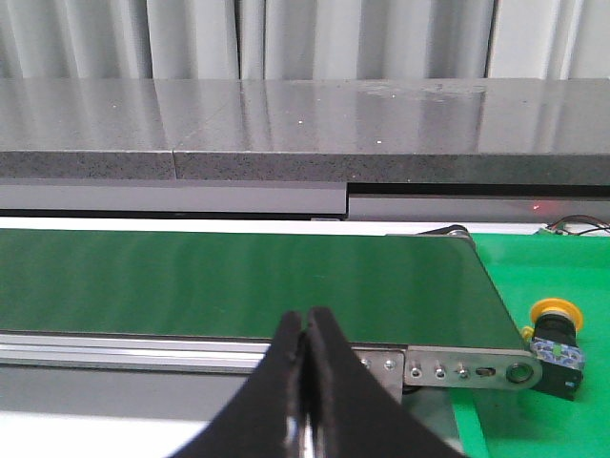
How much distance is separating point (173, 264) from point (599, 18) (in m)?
1.13

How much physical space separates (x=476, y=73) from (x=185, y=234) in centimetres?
96.5

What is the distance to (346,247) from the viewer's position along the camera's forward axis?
1.350 feet

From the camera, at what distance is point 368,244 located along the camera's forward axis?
416 millimetres

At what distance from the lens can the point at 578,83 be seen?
104.3 cm

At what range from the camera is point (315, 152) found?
589 millimetres

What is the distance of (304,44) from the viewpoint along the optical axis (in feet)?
3.85

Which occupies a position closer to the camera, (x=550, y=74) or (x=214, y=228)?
(x=214, y=228)

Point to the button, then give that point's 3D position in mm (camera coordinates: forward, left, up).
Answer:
[555, 339], at (355, -190, -91)

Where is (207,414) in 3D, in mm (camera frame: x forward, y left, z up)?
(336, 67, -140)

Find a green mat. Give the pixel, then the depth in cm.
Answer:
(571, 267), 50.0 cm

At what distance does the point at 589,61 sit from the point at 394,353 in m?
1.10

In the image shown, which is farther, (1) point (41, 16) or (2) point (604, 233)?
(1) point (41, 16)

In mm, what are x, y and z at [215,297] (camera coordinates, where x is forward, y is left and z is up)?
(346, 63, -58)

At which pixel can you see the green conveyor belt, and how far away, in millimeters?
(237,281), 365 millimeters

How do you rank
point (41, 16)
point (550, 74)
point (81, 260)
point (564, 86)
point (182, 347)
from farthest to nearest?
1. point (41, 16)
2. point (550, 74)
3. point (564, 86)
4. point (81, 260)
5. point (182, 347)

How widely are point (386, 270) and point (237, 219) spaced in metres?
0.31

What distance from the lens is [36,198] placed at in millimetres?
651

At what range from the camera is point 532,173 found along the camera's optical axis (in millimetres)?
572

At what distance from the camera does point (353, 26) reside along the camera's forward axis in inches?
44.09
